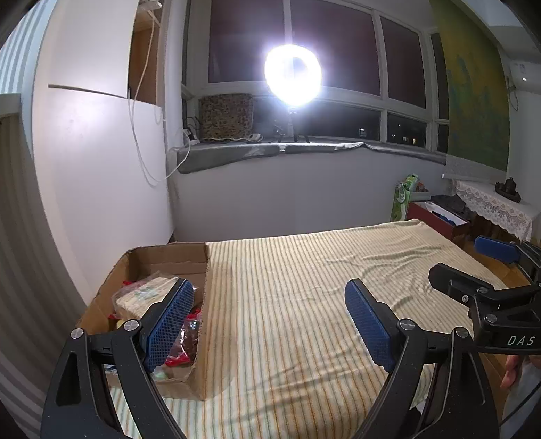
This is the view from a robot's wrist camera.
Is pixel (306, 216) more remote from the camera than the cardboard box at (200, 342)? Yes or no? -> Yes.
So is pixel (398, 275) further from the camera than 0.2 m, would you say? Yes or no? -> Yes.
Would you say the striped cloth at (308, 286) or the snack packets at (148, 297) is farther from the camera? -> The striped cloth.
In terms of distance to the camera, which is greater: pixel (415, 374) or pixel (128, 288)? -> Pixel (128, 288).
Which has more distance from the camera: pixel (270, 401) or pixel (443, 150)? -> Pixel (443, 150).
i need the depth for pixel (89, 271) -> Around 0.268 m.
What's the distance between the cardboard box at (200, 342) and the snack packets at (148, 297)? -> Around 0.107 m.
